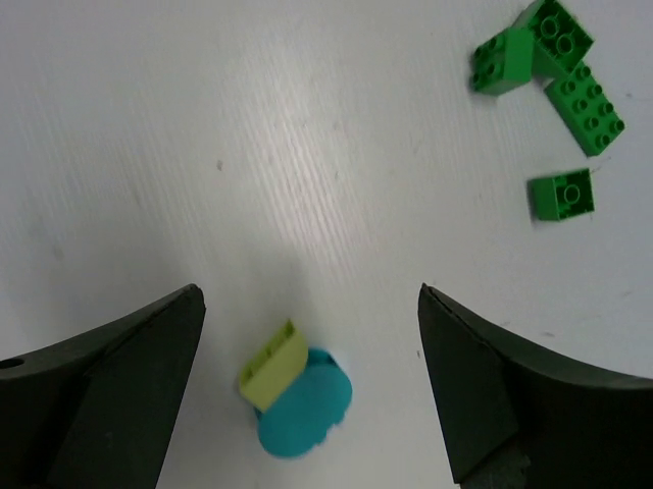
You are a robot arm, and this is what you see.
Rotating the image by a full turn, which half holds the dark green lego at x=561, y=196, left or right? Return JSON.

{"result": "right"}

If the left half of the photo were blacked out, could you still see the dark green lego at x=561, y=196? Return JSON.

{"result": "yes"}

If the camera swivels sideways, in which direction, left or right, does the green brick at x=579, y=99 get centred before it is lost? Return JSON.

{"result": "right"}

